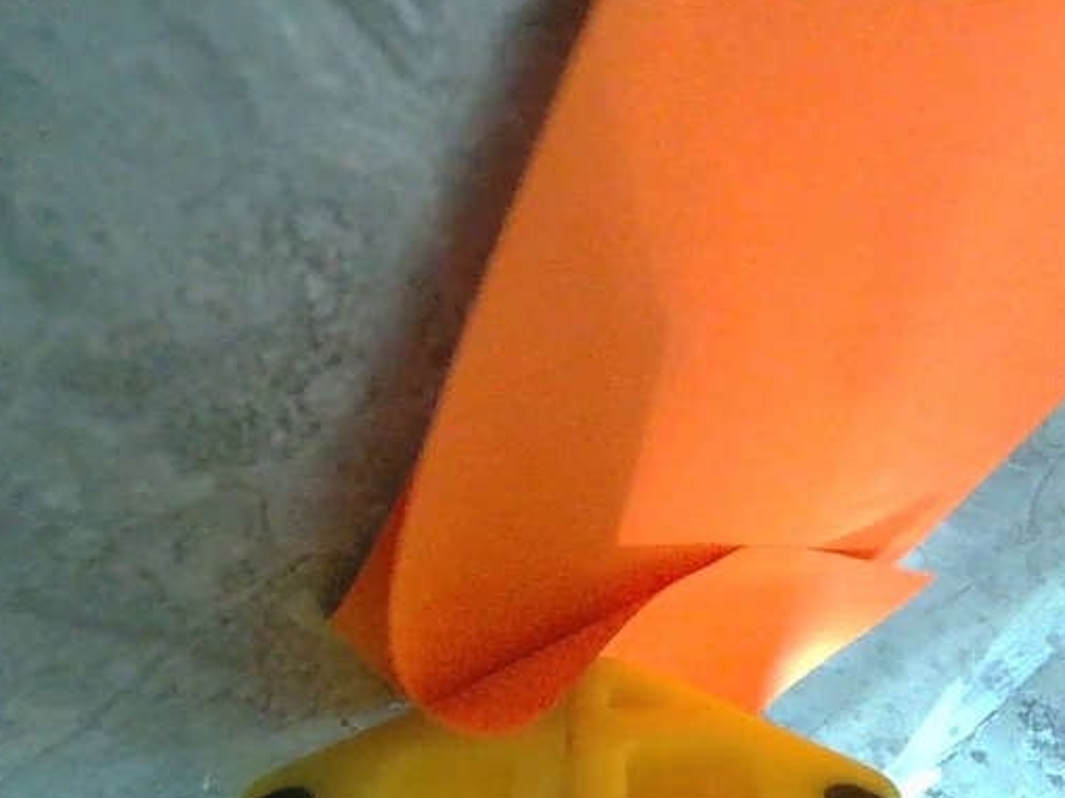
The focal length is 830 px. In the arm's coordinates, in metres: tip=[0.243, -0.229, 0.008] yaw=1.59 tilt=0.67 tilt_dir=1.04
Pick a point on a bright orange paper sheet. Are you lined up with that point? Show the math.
Bright orange paper sheet: pixel (866, 181)
Going straight down, the gripper lands at: (560, 702)
Gap right in the picture ≈ 0.026 m
Gap up in the picture ≈ 0.059 m
Picture right, in the arm's axes = (cos(yaw), sin(yaw)) = (cos(1.59), sin(1.59)) = (-0.019, 1.000)
Picture up, in the arm's axes = (-sin(yaw), cos(yaw)) = (-1.000, -0.019)
Move = gap right · picture right + gap up · picture up = 0.026 · (-0.019, 1.000) + 0.059 · (-1.000, -0.019) = (-0.059, 0.025) m
Target = tip + move = (0.243, -0.229) + (-0.059, 0.025) = (0.184, -0.204) m
Length of the move = √((-0.059)² + 0.025²) = 0.064 m
Lined up (within 0.02 m)? 0.064 ≥ 0.02, so no
